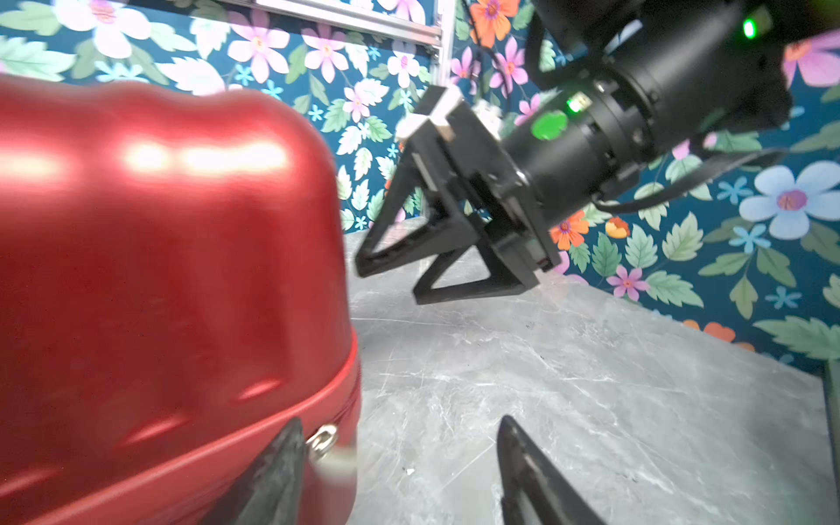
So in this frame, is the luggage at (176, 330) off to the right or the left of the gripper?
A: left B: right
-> A
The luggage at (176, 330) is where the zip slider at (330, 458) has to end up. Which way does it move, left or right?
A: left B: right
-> A
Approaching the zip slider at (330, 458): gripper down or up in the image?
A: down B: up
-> A
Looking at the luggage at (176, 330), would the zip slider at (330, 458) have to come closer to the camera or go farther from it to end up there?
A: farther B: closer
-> B
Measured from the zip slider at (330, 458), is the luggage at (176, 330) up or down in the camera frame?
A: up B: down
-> A
